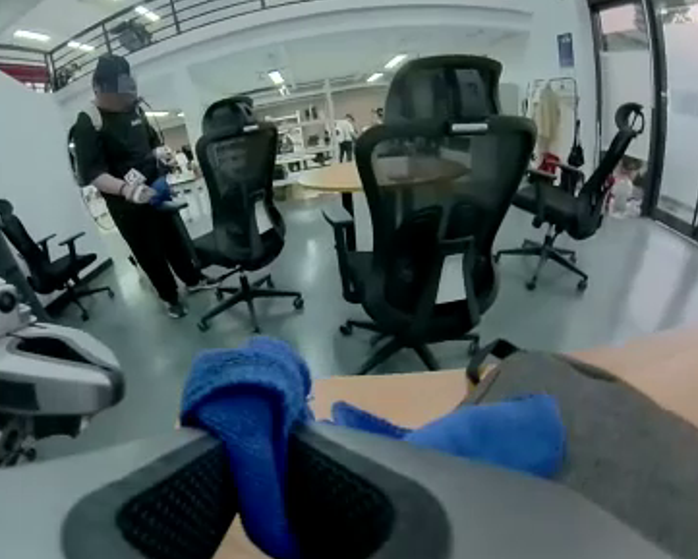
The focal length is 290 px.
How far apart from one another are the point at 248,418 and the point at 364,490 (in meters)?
0.044

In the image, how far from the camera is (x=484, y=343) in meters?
1.495

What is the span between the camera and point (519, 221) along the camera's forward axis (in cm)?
281.8

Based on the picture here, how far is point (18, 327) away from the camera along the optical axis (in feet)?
0.404

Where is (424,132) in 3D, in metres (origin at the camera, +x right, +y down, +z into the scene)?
(0.196, -0.349, 0.688)

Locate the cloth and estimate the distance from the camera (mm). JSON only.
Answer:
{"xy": [252, 440], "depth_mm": 86}

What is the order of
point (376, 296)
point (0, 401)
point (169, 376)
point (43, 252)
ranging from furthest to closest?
point (43, 252), point (169, 376), point (376, 296), point (0, 401)

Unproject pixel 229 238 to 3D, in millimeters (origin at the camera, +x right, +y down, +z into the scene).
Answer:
(-580, -205, 1341)

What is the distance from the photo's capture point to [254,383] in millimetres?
93

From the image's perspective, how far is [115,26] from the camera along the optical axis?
9.089 ft

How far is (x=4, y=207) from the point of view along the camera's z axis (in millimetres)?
1143

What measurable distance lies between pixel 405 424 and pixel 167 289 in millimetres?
1928

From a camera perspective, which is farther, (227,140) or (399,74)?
(227,140)

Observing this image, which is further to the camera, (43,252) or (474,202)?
(43,252)

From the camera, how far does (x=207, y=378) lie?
93 millimetres

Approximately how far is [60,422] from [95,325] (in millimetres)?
2342

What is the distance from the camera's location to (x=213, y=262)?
138.7 centimetres

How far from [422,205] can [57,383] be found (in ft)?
2.896
